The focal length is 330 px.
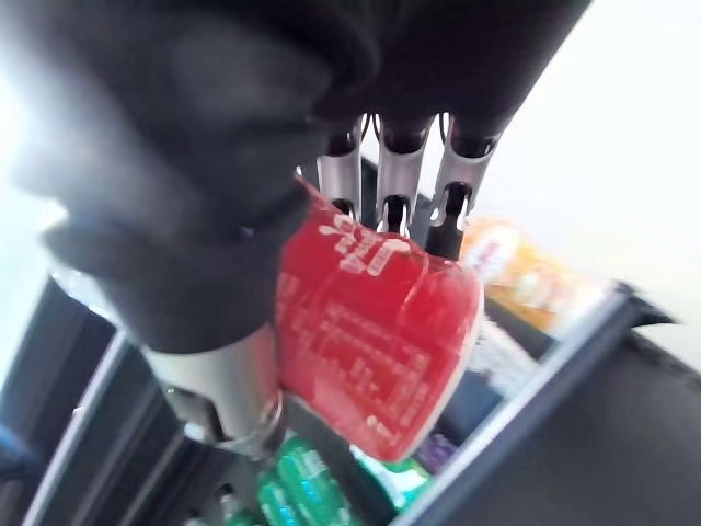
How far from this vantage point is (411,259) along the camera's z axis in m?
0.093

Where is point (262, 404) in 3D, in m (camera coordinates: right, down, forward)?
(-0.019, 0.031, 0.079)

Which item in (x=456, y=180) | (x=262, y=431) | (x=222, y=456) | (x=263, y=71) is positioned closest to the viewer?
(x=263, y=71)

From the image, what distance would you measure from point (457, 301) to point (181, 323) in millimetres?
65

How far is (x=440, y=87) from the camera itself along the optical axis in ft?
0.222

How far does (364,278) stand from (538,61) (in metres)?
0.059

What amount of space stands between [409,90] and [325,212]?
0.136 ft

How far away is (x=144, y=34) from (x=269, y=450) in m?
0.089

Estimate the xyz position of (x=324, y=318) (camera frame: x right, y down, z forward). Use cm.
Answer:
(-0.4, 1.1, 9.0)

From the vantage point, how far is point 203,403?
73mm

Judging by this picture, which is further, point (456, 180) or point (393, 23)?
point (456, 180)

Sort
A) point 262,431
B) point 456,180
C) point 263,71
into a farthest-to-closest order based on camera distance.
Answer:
point 456,180 → point 262,431 → point 263,71

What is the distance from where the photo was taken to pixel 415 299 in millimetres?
86

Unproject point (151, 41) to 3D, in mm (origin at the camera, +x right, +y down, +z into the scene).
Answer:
(-20, -25, 35)

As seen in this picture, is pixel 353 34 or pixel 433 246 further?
pixel 433 246

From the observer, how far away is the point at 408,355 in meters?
0.084

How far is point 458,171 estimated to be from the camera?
0.120m

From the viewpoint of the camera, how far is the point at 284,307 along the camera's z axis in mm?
92

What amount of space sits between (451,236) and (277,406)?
9.8 cm

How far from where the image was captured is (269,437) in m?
0.085

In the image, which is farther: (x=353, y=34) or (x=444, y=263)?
(x=444, y=263)

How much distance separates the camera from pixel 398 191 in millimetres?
142

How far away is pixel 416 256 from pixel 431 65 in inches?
1.85
